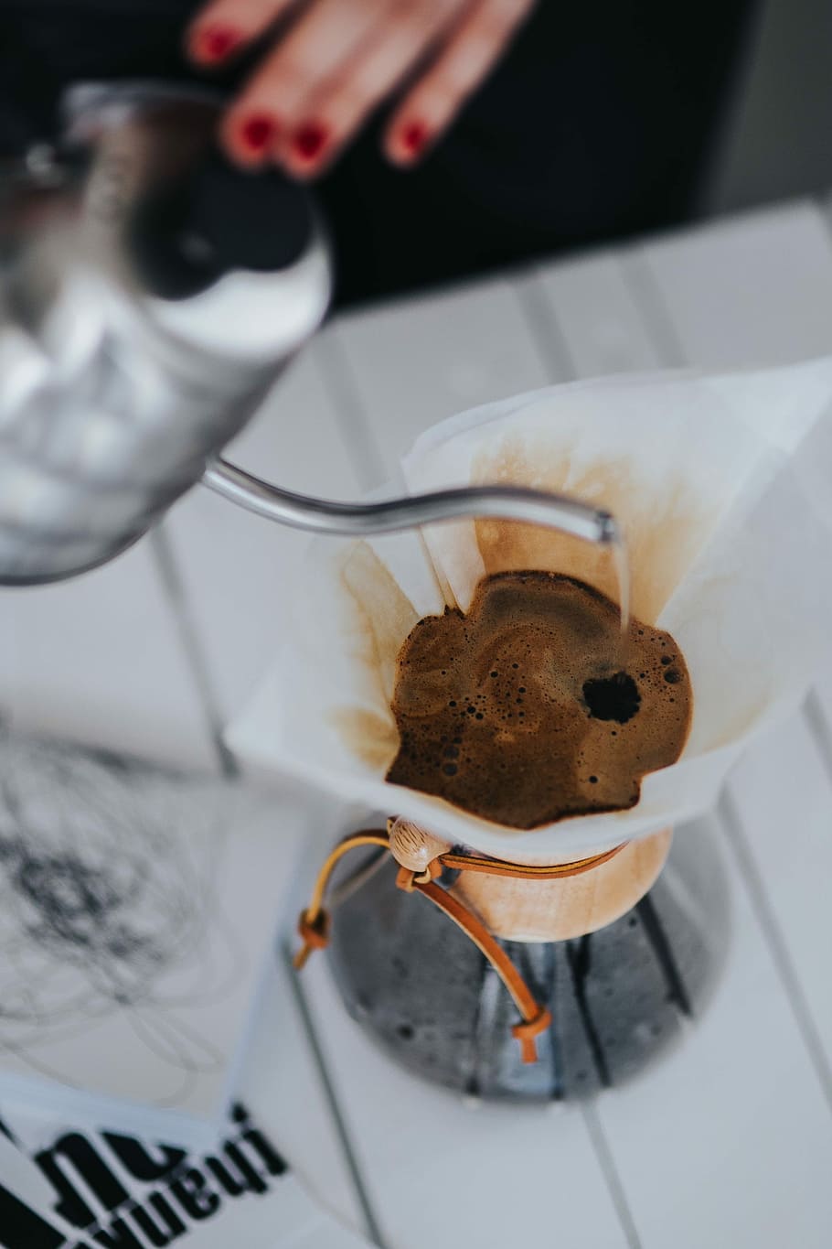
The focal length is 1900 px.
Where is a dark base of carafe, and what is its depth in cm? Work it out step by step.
Location: (571, 977)
Opposite edges: (346, 1003), (721, 965)
Apparent size = sqrt((721 - 346)^2 + (1003 - 965)^2) = 377 px
True size ≈ 12.8 cm
Distance from the camera = focal length * true size / apparent size = 1900 * 12.8 / 377 = 64.5 cm
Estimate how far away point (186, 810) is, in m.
0.727
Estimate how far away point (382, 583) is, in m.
0.597
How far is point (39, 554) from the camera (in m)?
0.527
